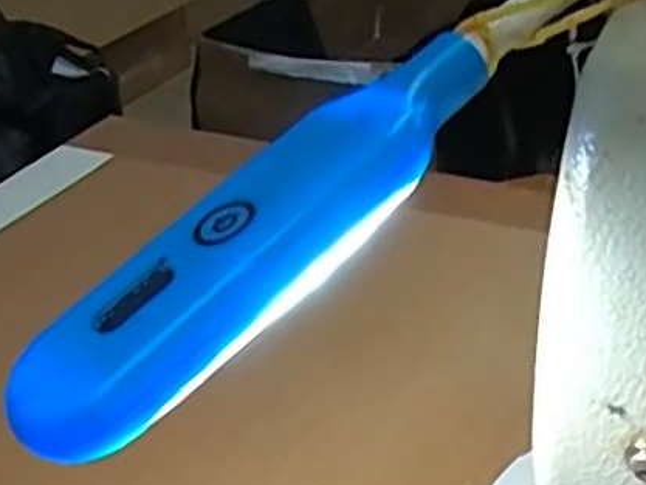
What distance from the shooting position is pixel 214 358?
138 millimetres

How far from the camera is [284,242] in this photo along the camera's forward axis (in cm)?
14.4

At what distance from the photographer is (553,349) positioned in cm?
17.6

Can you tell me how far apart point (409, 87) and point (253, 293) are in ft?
0.160

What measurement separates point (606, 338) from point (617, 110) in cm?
4.1

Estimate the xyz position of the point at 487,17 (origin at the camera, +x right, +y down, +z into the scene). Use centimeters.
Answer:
(3.0, -4.1, 16.9)

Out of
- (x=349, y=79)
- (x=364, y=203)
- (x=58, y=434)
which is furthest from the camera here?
(x=349, y=79)

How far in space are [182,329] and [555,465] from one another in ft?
0.306

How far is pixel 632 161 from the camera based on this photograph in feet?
0.490

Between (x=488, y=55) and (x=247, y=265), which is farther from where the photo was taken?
(x=488, y=55)

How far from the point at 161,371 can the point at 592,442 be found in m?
0.090

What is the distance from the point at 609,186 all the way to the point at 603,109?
0.042ft

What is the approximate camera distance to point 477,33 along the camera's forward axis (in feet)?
0.556

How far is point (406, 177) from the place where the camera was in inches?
6.02

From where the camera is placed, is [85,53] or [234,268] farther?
[85,53]

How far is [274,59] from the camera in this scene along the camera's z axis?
134.4 cm

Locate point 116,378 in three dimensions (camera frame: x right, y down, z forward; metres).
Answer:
(-0.029, 0.020, 0.131)

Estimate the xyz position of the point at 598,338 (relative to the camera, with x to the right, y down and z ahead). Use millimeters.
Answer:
(49, 17, 166)

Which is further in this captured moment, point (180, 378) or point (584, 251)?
point (584, 251)

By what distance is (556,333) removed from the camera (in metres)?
0.173

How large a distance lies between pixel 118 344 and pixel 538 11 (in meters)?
0.099

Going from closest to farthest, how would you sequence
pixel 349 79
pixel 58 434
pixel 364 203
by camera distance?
pixel 58 434, pixel 364 203, pixel 349 79

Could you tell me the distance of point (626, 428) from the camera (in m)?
0.173
